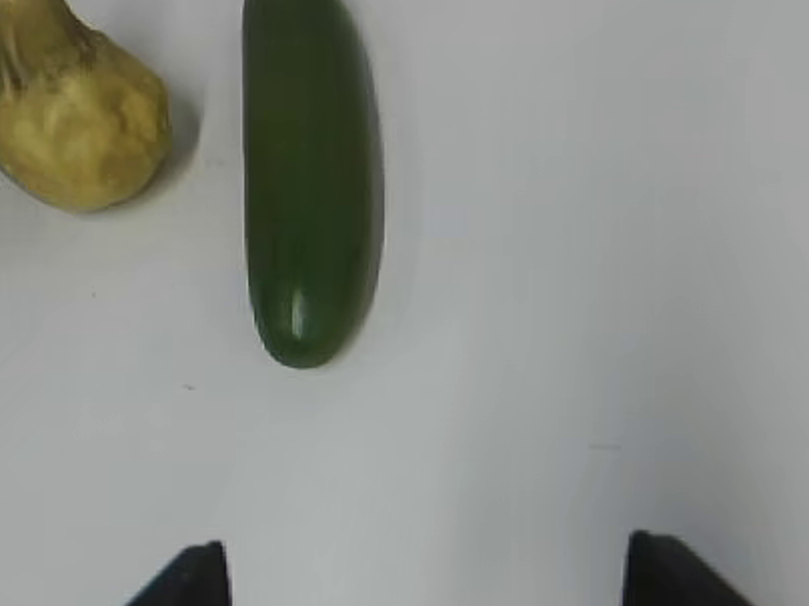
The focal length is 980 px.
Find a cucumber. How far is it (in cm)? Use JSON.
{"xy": [311, 151], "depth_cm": 35.0}
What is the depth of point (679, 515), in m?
0.331
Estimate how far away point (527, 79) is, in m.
0.399
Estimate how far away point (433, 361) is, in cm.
35.9
